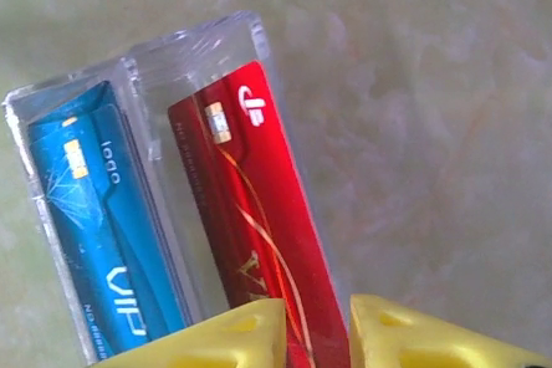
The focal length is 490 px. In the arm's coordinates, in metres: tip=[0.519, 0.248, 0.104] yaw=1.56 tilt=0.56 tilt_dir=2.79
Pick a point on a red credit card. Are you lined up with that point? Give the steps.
Red credit card: at (246, 185)
Going straight down, the gripper lands at: (297, 290)
Offset right in the image ≈ -0.012 m
Offset up in the image ≈ 0.025 m
Image right, in the arm's axes = (cos(yaw), sin(yaw)) = (cos(1.56), sin(1.56)) = (0.011, 1.000)
Image up, in the arm's axes = (-sin(yaw), cos(yaw)) = (-1.000, 0.011)
Move = offset right * image right + offset up * image up = -0.012 * (0.011, 1.000) + 0.025 * (-1.000, 0.011) = (-0.025, -0.012) m
Goal = tip + move = (0.519, 0.248) + (-0.025, -0.012) = (0.494, 0.236) m
Distance to move = sqrt((-0.025)^2 + (-0.012)^2) = 0.028 m
Lined up (within 0.02 m)? 0.028 >= 0.02, so no
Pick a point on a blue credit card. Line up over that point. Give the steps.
Blue credit card: at (80, 144)
Going straight down, the gripper lands at: (297, 290)
Offset right in the image ≈ -0.056 m
Offset up in the image ≈ 0.037 m
Image right, in the arm's axes = (cos(yaw), sin(yaw)) = (cos(1.56), sin(1.56)) = (0.011, 1.000)
Image up, in the arm's axes = (-sin(yaw), cos(yaw)) = (-1.000, 0.011)
Move = offset right * image right + offset up * image up = -0.056 * (0.011, 1.000) + 0.037 * (-1.000, 0.011) = (-0.038, -0.056) m
Goal = tip + move = (0.519, 0.248) + (-0.038, -0.056) = (0.481, 0.192) m
Distance to move = sqrt((-0.038)^2 + (-0.056)^2) = 0.068 m
Already lined up (within 0.02 m)? 0.068 >= 0.02, so no
